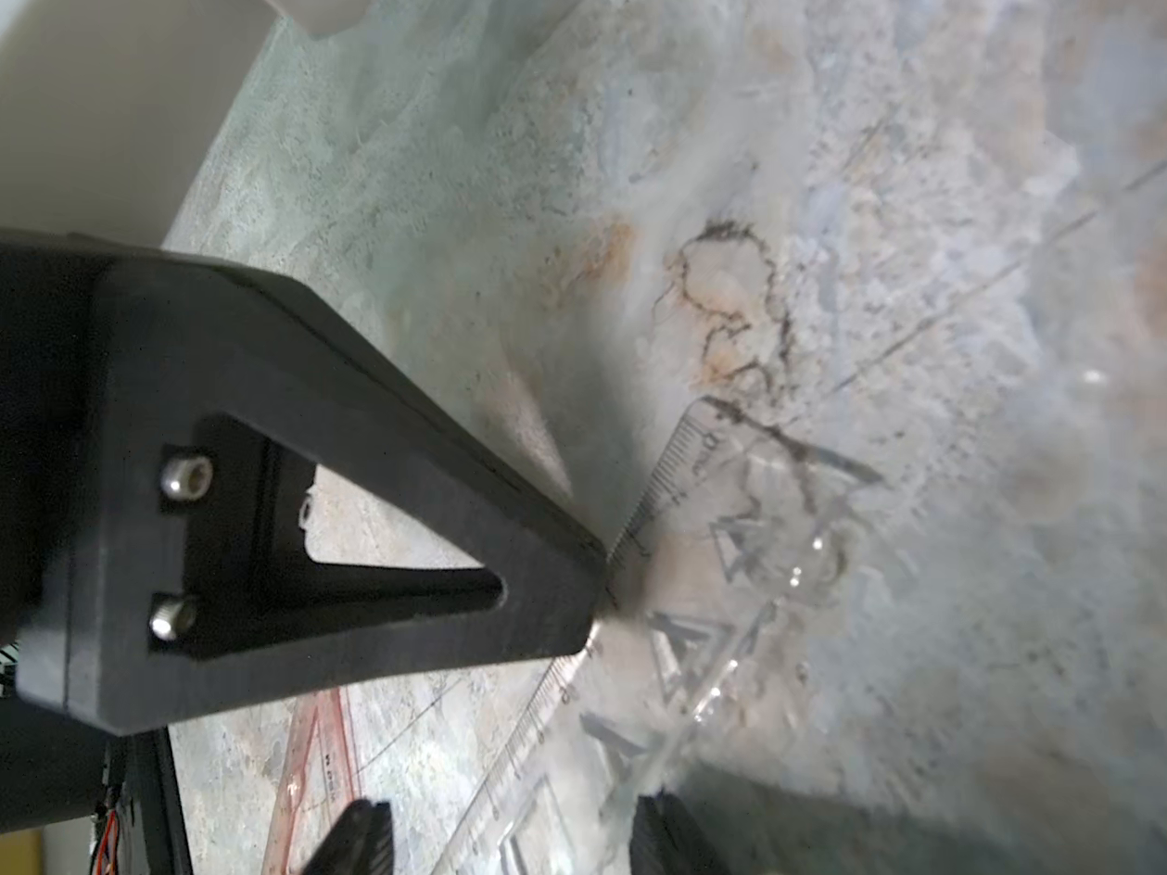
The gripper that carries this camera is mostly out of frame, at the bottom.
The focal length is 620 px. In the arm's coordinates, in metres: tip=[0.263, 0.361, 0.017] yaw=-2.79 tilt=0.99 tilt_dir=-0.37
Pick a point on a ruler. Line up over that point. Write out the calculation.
Ruler: at (729, 557)
Spot straight below the gripper: (585, 800)
Offset right in the image ≈ 0.028 m
Offset up in the image ≈ 0.040 m
Image right, in the arm's axes = (cos(yaw), sin(yaw)) = (cos(-2.79), sin(-2.79)) = (-0.939, -0.344)
Image up, in the arm's axes = (-sin(yaw), cos(yaw)) = (0.344, -0.939)
Move = offset right · image right + offset up · image up = 0.028 · (-0.939, -0.344) + 0.040 · (0.344, -0.939) = (-0.013, -0.047) m
New position = tip + move = (0.263, 0.361) + (-0.013, -0.047) = (0.250, 0.314) m
Length of the move = √((-0.013)² + (-0.047)²) = 0.049 m
Lined up already (within 0.02 m)? 0.049 ≥ 0.02, so no
